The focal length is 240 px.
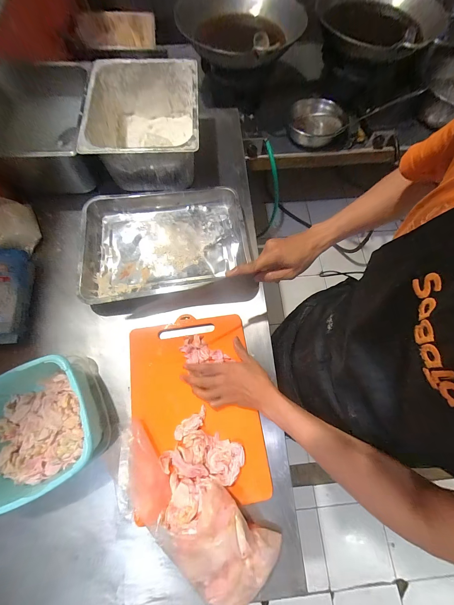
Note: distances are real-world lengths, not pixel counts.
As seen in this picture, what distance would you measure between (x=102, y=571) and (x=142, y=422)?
0.23 meters

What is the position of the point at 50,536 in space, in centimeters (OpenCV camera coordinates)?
(-30.6, 40.6, 41.0)

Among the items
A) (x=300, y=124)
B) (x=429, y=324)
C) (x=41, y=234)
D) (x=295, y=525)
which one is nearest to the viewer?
(x=429, y=324)

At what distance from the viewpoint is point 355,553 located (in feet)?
3.58

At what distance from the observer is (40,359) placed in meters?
0.41

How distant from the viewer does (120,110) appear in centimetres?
69.5

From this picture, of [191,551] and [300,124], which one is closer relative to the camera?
[191,551]

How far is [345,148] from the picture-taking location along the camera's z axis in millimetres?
1017

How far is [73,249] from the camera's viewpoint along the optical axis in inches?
23.63

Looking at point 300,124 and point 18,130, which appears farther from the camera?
point 300,124

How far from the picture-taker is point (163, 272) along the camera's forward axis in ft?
1.90

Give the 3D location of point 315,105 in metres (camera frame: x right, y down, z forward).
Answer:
(0.378, -0.842, 1.008)

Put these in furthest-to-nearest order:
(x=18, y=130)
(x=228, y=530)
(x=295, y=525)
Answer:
(x=18, y=130), (x=295, y=525), (x=228, y=530)

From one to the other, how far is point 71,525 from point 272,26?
5.817ft

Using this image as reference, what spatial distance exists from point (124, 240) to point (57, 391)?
369 millimetres

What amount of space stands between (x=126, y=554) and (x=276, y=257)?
57.4 centimetres

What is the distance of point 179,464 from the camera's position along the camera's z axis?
0.43 meters

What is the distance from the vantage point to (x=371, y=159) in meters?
1.10

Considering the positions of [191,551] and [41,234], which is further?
[41,234]

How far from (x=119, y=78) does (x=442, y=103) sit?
1.34 m

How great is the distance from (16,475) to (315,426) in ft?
1.67

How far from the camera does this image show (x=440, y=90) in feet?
3.74

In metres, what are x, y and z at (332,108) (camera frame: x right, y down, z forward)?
(0.451, -0.830, 1.009)
